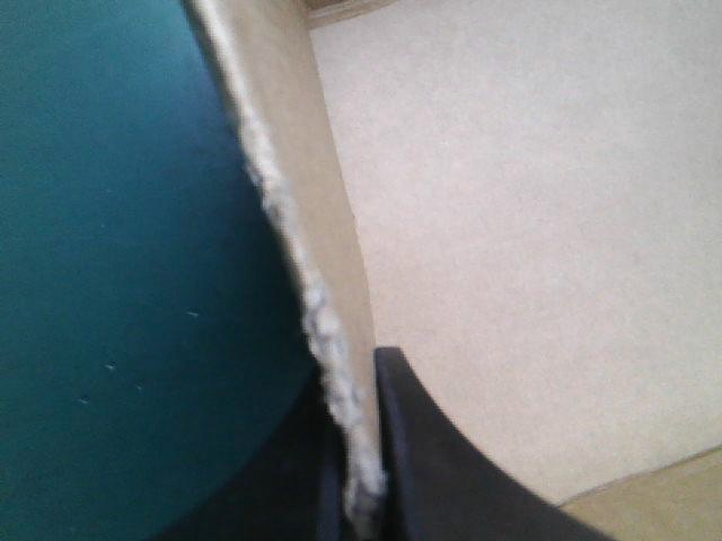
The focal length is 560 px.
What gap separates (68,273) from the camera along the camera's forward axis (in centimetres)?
16.4

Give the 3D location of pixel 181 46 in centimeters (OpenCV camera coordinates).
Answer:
(-5.0, -5.6, 15.9)

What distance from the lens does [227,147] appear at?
16.0 centimetres

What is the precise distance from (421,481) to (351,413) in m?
0.019

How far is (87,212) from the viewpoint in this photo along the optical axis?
16.2cm

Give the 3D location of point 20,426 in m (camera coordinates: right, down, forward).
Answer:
(-0.102, 0.056, 0.172)

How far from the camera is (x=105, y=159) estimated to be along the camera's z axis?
0.162 m

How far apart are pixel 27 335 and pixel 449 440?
0.140m

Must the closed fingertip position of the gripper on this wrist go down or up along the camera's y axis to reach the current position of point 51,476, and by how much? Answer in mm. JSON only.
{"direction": "down", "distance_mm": 41}

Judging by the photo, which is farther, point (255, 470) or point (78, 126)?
point (78, 126)

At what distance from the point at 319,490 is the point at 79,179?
130 mm

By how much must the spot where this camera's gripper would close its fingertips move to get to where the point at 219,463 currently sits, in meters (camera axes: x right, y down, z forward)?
(-0.044, 0.038, 0.055)

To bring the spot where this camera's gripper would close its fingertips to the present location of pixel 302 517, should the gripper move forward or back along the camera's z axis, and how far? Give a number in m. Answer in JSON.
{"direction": "back", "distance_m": 0.058}

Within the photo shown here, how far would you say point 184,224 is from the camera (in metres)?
0.162

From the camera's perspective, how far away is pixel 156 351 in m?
0.167

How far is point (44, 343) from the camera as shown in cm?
16.7

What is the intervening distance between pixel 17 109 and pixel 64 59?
0.064ft

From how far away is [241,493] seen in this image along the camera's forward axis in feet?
0.223

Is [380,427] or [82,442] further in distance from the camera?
[82,442]

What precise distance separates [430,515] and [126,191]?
13.2 cm

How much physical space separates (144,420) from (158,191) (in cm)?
7.0

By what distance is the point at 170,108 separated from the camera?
0.160 meters

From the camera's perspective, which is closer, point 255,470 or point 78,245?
point 255,470

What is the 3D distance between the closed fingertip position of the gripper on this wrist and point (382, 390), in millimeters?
24

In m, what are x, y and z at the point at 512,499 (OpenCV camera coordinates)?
(0.018, 0.030, 0.065)
